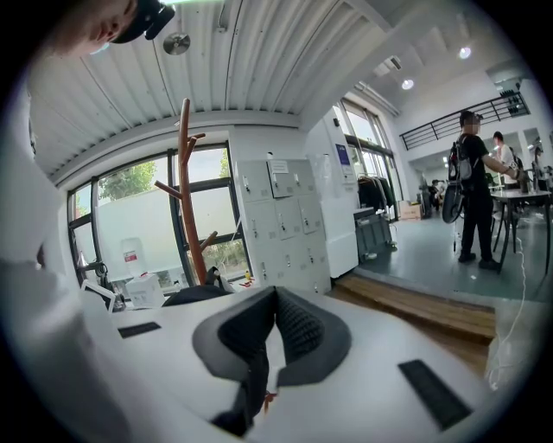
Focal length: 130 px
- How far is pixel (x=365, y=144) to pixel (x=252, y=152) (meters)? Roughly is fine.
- Approximately 3.60 m.
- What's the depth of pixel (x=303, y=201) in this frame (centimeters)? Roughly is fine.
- 147 cm, roughly.
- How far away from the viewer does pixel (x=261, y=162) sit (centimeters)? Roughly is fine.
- Pixel (x=261, y=162) sits about 131 cm away.
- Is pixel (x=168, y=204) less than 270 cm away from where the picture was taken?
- Yes.
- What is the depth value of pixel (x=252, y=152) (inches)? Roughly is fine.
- I'd estimate 68 in.
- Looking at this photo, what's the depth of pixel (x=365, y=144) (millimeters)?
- The depth is 3166 mm.
